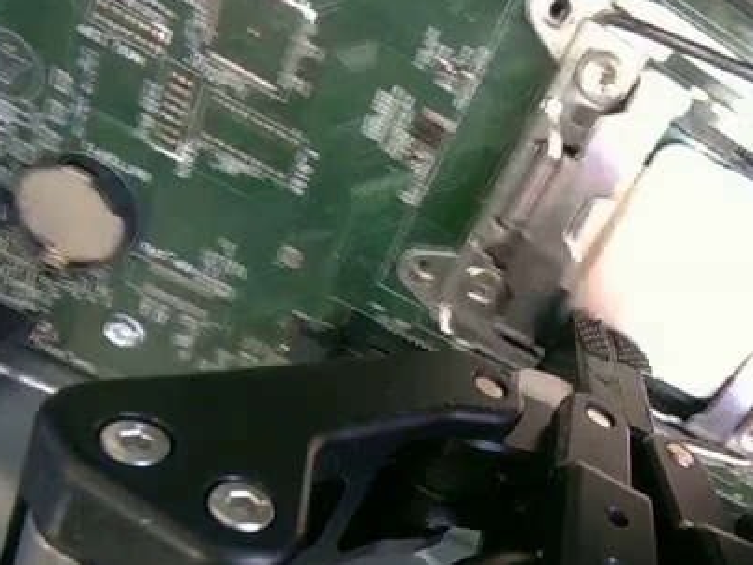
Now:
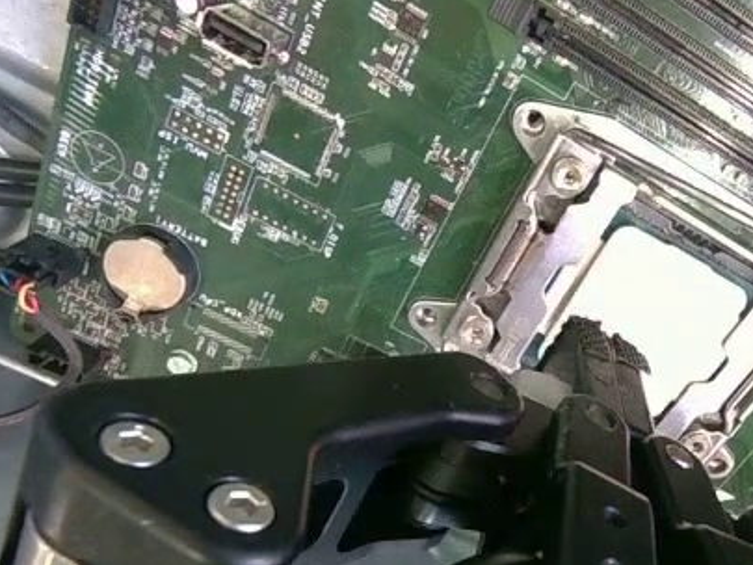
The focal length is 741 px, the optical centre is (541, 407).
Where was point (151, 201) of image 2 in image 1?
[77, 122]
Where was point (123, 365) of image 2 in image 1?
[56, 334]
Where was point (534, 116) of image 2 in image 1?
[557, 0]
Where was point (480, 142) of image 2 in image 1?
[487, 38]
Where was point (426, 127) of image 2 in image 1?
[419, 18]
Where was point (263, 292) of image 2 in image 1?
[220, 241]
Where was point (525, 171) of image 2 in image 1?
[544, 75]
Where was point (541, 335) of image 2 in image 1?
[565, 291]
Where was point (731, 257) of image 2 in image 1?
out of view
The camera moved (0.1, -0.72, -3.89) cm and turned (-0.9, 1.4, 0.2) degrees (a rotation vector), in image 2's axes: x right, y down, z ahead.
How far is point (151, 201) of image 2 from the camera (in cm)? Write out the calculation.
Match in image 1: (77, 122)
Lens distortion: too large to triangulate
Estimated depth ≈ 17.7 cm
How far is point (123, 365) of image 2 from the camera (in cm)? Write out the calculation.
Match in image 1: (56, 334)
Lens distortion: small
Without the rotation = (56, 334) rotated by (0.9, -1.4, -0.2) degrees = (29, 323)
Shift in x = 29 − 123 = -94 px
Pixels from centre = 29 − 541 = -512 px
Depth = (focal length × move right − pixels from centre × move ahead) / shift = (741 × 0.1 − (-512) × (-3.89)) / (-94) = (74.1 − 1991.68) / (-94) = -1917.58 / (-94) = 20.4 cm
